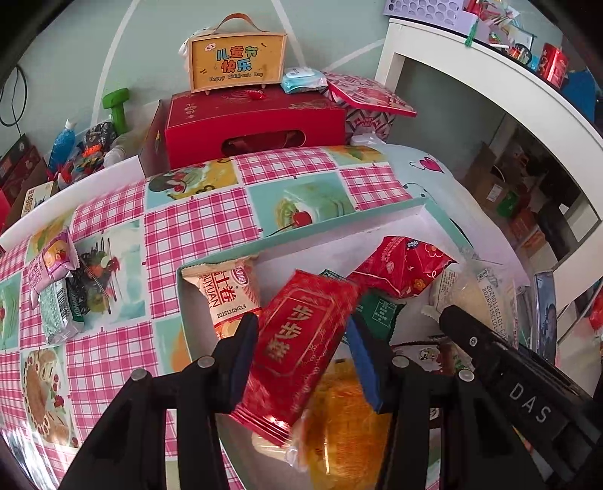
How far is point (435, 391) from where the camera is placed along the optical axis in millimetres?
61

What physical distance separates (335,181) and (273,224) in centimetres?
10.4

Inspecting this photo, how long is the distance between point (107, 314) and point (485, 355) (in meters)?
0.296

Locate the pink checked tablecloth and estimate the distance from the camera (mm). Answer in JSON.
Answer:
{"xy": [189, 233], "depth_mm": 221}

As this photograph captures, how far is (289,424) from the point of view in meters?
0.087

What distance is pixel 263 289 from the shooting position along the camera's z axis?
0.659 feet

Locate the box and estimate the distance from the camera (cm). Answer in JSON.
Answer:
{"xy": [339, 222], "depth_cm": 22.4}

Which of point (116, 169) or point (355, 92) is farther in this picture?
point (355, 92)

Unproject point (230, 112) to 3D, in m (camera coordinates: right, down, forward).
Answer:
(-0.118, -0.249, 0.322)

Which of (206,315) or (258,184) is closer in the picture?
(206,315)

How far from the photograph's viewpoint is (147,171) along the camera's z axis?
0.283 meters

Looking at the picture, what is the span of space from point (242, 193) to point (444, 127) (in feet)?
3.577

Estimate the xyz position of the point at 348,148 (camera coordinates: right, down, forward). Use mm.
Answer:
(74, -172, 326)

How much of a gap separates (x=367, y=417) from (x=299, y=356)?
6.0 centimetres

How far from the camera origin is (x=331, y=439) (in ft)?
0.353

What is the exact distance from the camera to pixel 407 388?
0.060 m

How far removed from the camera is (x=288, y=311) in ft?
0.438

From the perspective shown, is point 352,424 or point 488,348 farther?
point 352,424

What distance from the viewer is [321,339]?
4.60 inches
